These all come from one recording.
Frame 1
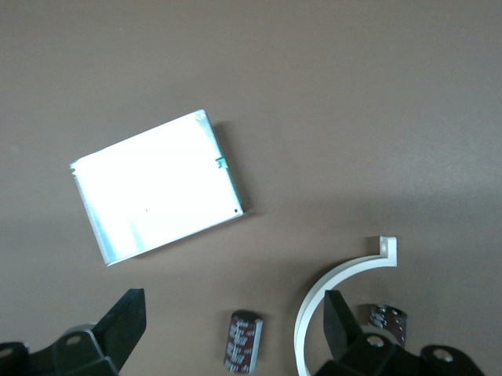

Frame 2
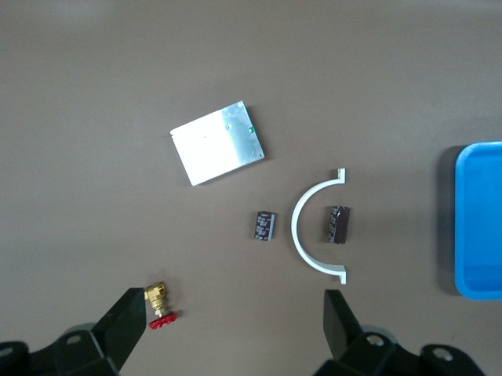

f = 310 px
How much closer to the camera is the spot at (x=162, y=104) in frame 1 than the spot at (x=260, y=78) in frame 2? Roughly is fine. 22 centimeters
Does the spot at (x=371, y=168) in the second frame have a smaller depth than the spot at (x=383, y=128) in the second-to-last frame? No
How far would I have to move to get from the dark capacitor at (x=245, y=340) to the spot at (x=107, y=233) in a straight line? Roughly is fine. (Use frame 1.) 15 centimeters
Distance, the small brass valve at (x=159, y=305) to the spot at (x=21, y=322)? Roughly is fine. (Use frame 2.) 29 centimeters
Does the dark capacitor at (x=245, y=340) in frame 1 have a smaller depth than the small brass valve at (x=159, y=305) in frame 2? Yes
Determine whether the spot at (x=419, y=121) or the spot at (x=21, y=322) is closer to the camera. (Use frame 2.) The spot at (x=419, y=121)
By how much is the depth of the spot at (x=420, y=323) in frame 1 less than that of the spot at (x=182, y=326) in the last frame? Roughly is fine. 29 centimeters
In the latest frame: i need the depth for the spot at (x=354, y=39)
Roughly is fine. 51 centimeters
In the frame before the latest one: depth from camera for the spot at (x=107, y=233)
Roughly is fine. 27 centimeters
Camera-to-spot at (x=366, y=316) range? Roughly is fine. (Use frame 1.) 29 centimeters
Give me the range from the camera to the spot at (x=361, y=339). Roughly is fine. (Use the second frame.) 11 centimeters
